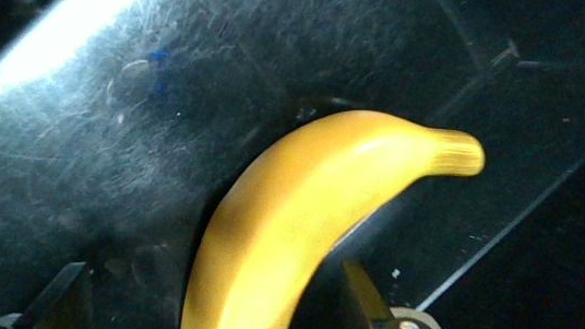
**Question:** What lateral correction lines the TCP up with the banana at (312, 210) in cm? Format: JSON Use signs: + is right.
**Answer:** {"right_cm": 3.3}

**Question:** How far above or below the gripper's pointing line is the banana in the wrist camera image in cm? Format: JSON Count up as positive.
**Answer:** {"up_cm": 3.2}

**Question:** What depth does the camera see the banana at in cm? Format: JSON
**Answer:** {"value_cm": 13.9}

